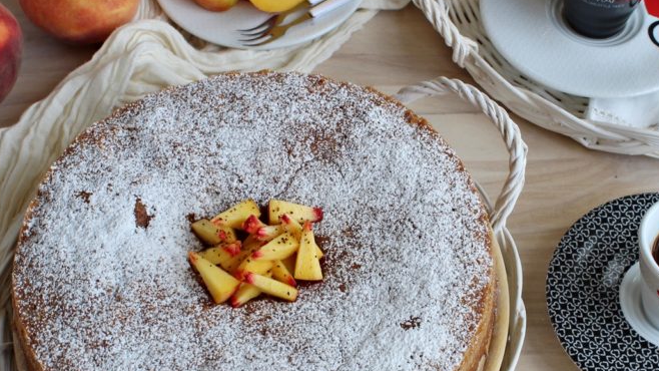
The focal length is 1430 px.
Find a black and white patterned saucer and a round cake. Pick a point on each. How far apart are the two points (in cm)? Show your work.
Black and white patterned saucer: at (647, 362), depth ≈ 71.8 cm
Round cake: at (258, 352), depth ≈ 66.6 cm
Offset in the image plane ≈ 19.3 cm
Depth offset = 71.8 - 66.6 = 5.2 cm
Distance = √(offset in the image plane² + depth offset²) = √(19.3² + 5.2²) = 20.0 cm
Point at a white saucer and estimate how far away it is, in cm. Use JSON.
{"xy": [576, 54], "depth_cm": 81.1}
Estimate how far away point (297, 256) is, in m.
0.688
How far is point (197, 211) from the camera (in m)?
0.715
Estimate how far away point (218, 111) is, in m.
0.735
